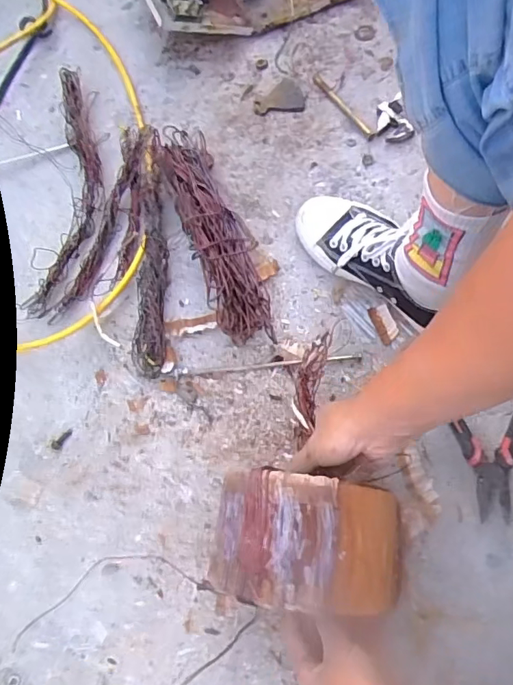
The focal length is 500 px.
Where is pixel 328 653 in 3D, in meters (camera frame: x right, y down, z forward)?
(0.056, 0.241, 0.388)

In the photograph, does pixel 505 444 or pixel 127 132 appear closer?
pixel 505 444

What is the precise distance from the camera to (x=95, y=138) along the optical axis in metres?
0.701

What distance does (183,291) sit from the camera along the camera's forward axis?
2.065 feet

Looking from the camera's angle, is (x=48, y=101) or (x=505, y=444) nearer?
(x=505, y=444)

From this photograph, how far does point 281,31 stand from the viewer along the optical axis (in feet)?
2.500

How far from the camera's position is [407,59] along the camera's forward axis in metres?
0.355

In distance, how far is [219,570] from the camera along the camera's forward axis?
416 millimetres

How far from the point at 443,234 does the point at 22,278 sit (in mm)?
515

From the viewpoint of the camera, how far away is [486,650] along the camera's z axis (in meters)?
0.478

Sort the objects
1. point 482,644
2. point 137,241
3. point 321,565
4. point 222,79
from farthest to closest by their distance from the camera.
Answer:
point 222,79
point 137,241
point 482,644
point 321,565

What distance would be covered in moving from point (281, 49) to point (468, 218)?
0.498 meters

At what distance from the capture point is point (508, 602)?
49.0 centimetres

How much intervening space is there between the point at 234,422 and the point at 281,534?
203mm

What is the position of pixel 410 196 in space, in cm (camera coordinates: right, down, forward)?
(20.6, -19.7, 66.0)

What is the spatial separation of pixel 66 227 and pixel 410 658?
2.088ft

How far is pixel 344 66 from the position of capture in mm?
744

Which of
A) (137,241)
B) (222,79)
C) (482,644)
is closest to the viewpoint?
(482,644)

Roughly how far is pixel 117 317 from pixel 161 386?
0.107m

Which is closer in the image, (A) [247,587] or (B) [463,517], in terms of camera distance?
(A) [247,587]

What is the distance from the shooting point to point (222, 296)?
56.9 centimetres

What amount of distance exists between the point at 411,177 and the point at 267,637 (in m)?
0.579

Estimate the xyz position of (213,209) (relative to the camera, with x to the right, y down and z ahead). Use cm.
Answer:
(-5.1, -15.7, 58.9)
